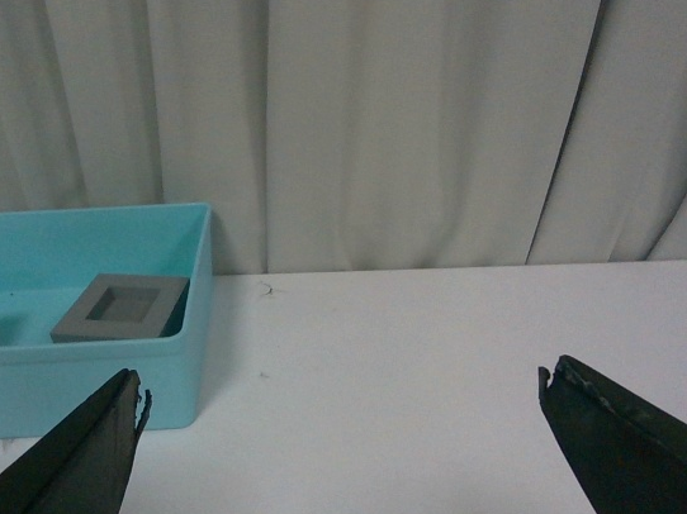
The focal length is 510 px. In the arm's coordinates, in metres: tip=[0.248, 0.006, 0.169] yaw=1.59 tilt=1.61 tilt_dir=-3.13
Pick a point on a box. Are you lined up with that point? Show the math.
Box: at (39, 389)
Where the gripper would land if it went straight down: below the image
Error right in the image ≈ -0.198 m
Error up in the image ≈ 0.212 m
Image right, in the arm's axes = (cos(yaw), sin(yaw)) = (cos(1.59), sin(1.59)) = (-0.019, 1.000)
Image up, in the arm's axes = (-sin(yaw), cos(yaw)) = (-1.000, -0.019)
Move = error right × image right + error up × image up = -0.198 × (-0.019, 1.000) + 0.212 × (-1.000, -0.019) = (-0.208, -0.202) m
Goal = tip + move = (0.248, 0.006) + (-0.208, -0.202) = (0.040, -0.196) m
Distance to move = √((-0.208)² + (-0.202)²) = 0.290 m
Lined up (within 0.02 m)? 0.290 ≥ 0.02, so no
